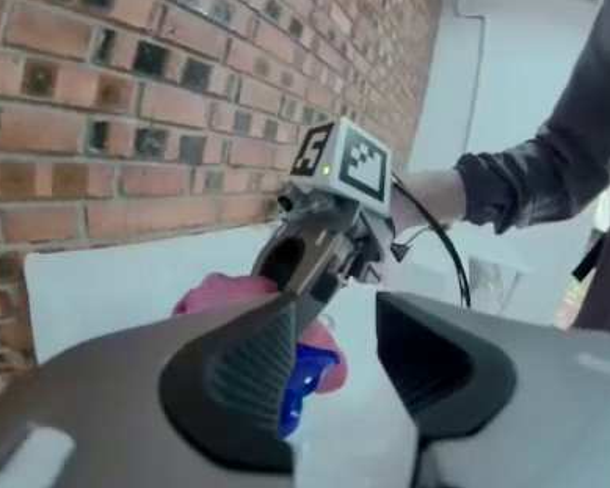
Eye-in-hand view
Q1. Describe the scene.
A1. A gripper with dark ribbed fingertips reaches over a white surface beside a brick wall. Ahead of it, a person in a dark sleeve holds another gripper device topped by a cube with black-and-white square markers. A pink object and a shiny blue one are near the fingertips.

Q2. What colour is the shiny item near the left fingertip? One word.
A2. Blue

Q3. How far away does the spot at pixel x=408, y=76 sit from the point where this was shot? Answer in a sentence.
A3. The camera is 989 mm from the spot at pixel x=408, y=76.

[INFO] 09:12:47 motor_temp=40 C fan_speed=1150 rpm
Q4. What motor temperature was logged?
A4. The logged motor temperature was 40 C.

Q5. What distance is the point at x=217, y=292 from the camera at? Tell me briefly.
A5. Approximately 163 mm.

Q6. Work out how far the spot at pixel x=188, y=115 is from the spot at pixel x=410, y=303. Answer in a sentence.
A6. The distance is about 408 mm.

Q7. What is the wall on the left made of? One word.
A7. Brick

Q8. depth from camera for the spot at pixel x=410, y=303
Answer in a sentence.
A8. The camera is 89 mm from the spot at pixel x=410, y=303.

